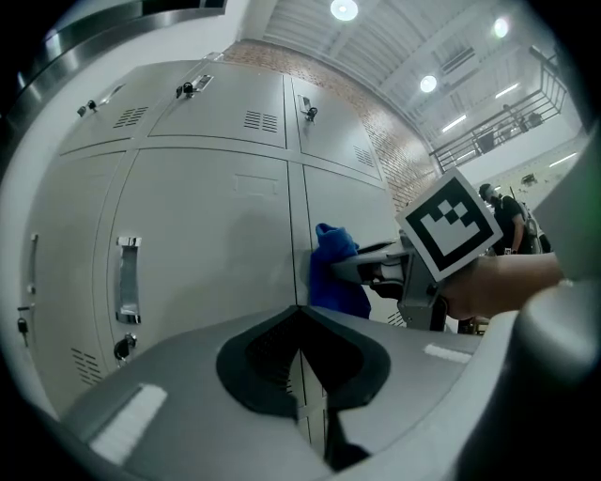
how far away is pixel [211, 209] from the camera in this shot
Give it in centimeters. I'd say 16.9 cm.
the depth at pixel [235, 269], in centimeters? Estimated at 16.7 cm.
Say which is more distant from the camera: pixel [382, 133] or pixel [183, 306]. Pixel [382, 133], I'd say.
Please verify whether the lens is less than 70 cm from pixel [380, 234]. yes
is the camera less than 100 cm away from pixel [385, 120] no
